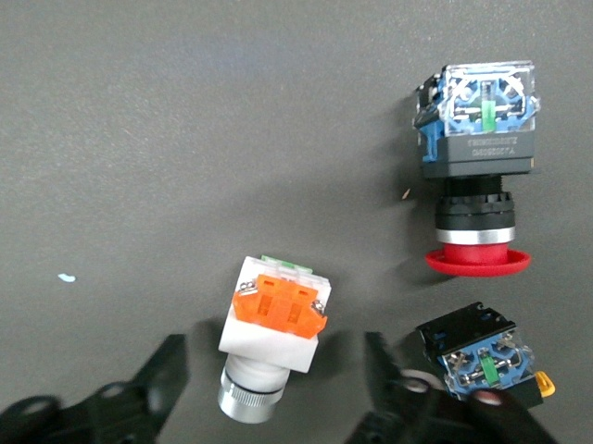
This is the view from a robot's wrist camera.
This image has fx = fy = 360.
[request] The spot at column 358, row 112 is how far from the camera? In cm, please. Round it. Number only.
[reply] 15
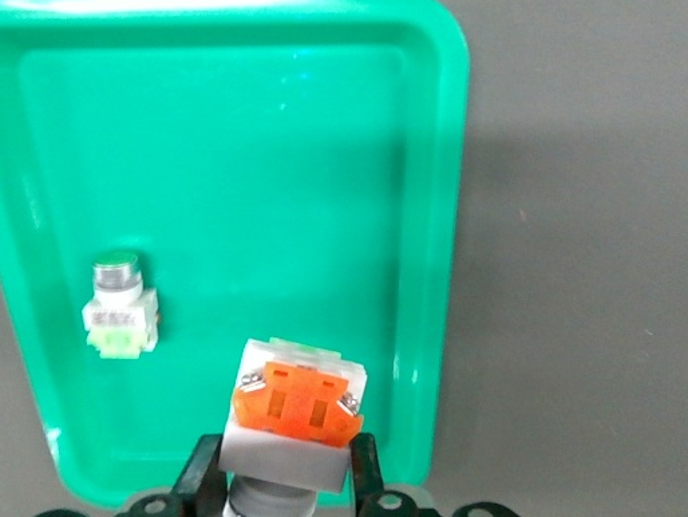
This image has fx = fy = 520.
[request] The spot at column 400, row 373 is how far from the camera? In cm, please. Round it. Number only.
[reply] 36
